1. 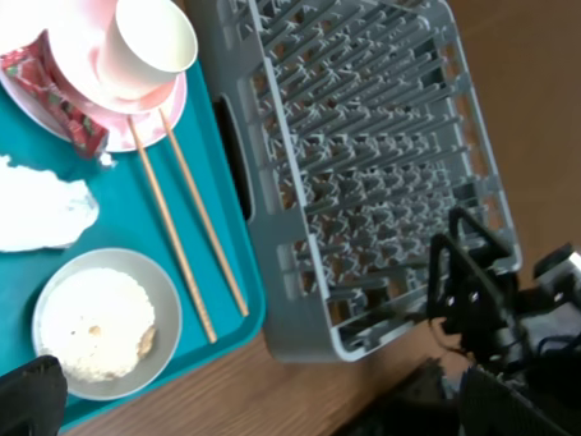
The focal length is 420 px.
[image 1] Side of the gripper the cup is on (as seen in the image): left
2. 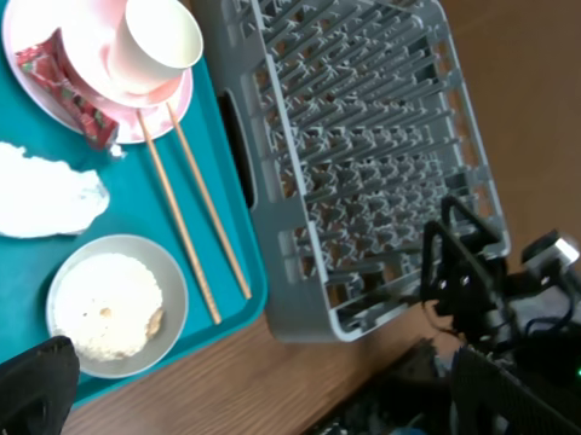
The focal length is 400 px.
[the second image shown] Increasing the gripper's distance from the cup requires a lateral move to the right.
